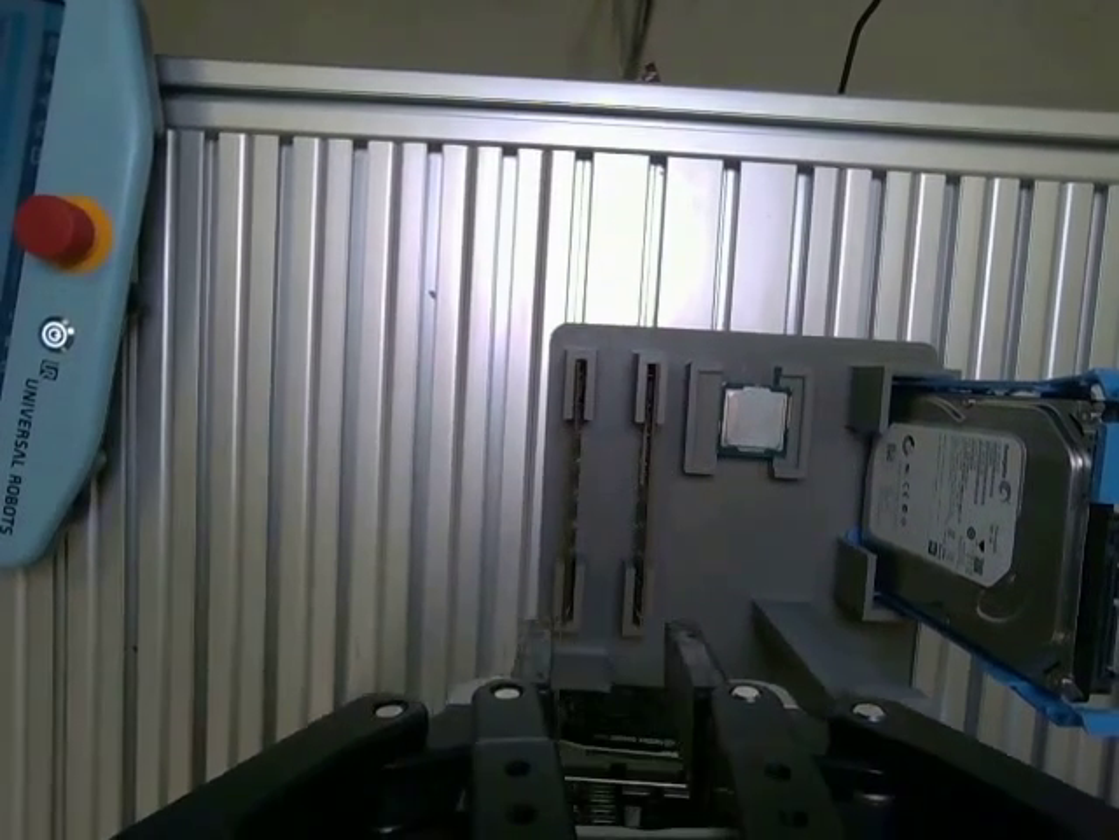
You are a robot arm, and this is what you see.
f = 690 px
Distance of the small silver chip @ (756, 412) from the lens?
approximately 35.5 centimeters
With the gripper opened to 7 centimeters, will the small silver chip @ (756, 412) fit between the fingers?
yes
